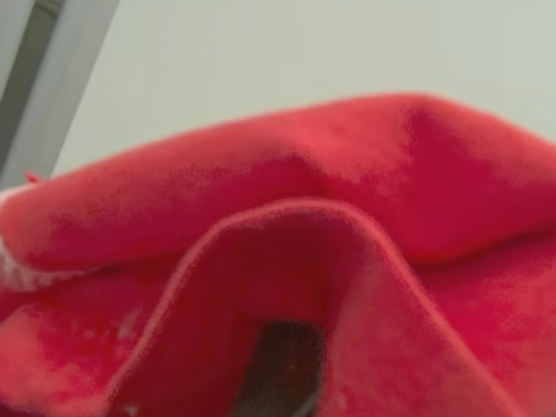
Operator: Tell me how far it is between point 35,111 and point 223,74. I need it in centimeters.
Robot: About 15.7 cm, straight-line.
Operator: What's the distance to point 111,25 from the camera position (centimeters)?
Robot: About 54.4 cm from the camera.
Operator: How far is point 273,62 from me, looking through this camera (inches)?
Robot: It's 23.4 in away.
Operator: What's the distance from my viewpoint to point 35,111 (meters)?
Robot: Looks like 0.560 m.
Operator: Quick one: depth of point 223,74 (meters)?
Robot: Looks like 0.588 m.
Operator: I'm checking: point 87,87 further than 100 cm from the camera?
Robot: No.
